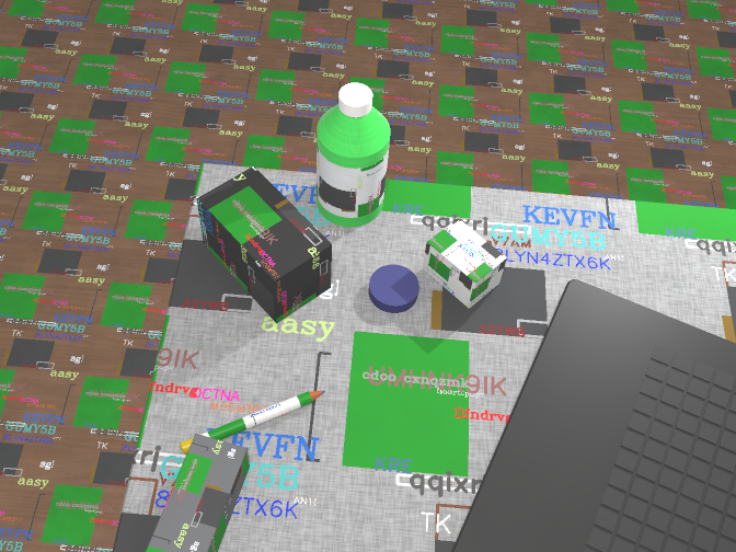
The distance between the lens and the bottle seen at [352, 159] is 0.84 meters.
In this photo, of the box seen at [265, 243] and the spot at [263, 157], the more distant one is the spot at [263, 157].
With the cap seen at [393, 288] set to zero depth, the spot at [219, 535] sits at -0.15 meters.
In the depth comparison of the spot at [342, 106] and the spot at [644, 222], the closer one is the spot at [342, 106].
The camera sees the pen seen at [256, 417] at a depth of 0.79 meters.
